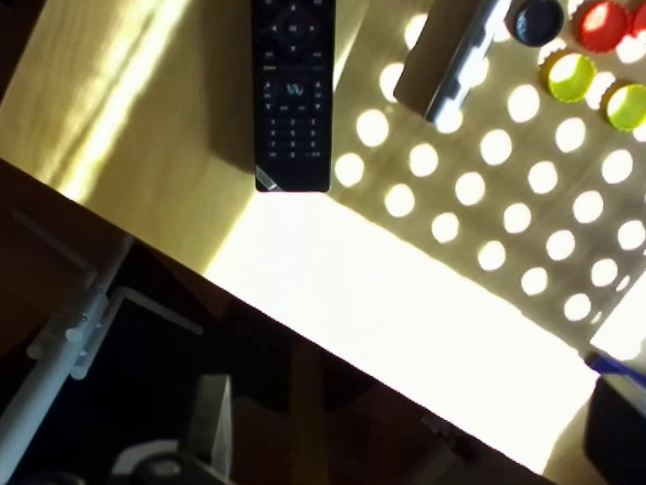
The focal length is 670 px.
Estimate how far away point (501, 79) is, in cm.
47.4
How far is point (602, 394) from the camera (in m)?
0.154
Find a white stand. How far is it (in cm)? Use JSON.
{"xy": [40, 386], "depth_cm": 75.3}
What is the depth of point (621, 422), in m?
0.145
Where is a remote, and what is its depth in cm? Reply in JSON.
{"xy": [292, 84], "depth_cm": 45.5}
